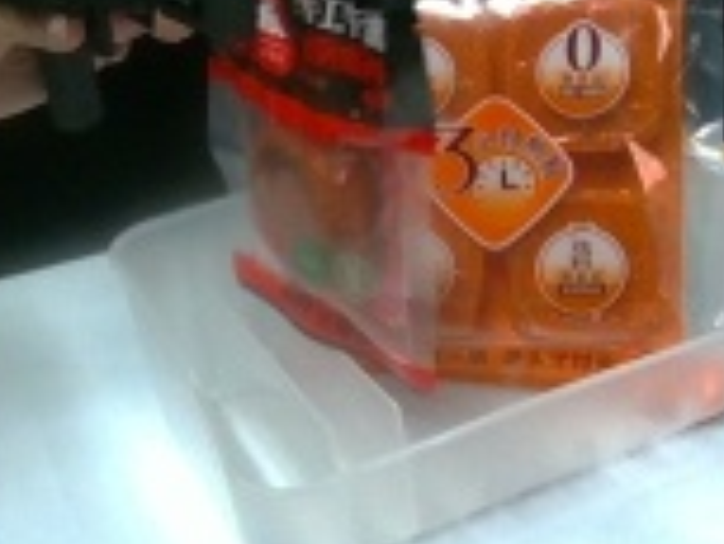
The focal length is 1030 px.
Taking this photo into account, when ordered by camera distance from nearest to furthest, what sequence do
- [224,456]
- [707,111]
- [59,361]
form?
[224,456], [707,111], [59,361]

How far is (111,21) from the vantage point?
1.308ft

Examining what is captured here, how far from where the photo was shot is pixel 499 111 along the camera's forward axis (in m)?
0.429

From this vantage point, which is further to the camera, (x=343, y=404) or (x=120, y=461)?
(x=120, y=461)

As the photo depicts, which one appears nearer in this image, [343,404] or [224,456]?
[224,456]

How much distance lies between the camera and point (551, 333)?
1.432ft

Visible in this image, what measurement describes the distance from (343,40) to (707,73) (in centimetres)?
18.9

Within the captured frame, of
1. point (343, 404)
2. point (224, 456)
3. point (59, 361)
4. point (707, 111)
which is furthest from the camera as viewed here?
point (59, 361)

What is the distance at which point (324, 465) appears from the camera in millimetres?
412

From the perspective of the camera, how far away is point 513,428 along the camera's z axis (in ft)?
1.215

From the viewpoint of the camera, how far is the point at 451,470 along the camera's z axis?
0.367 m

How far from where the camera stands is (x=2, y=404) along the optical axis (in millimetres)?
477

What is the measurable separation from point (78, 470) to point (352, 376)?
138 millimetres

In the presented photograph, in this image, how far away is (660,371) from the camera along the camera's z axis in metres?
0.393

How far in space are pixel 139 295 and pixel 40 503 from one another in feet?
0.324

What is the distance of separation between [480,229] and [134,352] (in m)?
0.190

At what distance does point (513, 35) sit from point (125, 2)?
0.159m

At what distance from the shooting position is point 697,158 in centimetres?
43.3

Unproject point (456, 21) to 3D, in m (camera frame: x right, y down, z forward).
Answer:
(0.037, -0.102, 0.430)

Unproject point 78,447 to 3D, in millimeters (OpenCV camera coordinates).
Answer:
(-126, 78, 443)

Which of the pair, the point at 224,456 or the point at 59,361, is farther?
the point at 59,361

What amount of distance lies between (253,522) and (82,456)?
0.403 ft

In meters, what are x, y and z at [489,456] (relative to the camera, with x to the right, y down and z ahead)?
(0.044, 0.066, 0.373)
